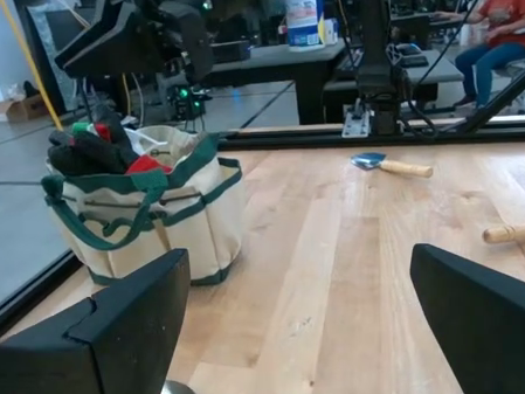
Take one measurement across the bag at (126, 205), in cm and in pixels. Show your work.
Physical size: about 17.8 cm
Edges: (48, 205), (243, 205)
Apparent size = 243 - 48 = 195 px
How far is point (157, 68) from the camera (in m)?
0.33
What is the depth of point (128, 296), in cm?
7.5
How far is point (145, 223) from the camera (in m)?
0.31
